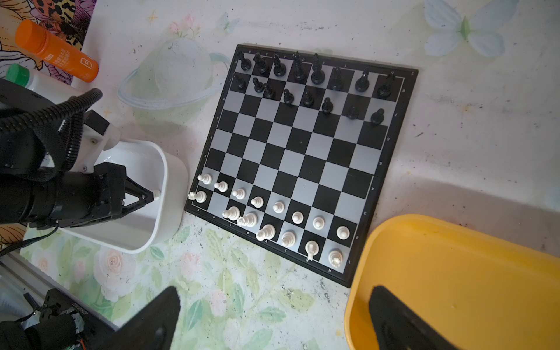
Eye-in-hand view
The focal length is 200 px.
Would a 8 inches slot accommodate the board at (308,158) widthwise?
No.

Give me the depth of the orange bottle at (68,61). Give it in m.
0.414 meters.

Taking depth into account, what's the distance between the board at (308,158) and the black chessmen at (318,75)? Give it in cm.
11.4 centimeters.

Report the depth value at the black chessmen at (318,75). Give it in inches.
11.3 inches.

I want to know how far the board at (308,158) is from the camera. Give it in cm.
28.8 centimeters.

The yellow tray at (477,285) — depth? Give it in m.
0.231 meters.

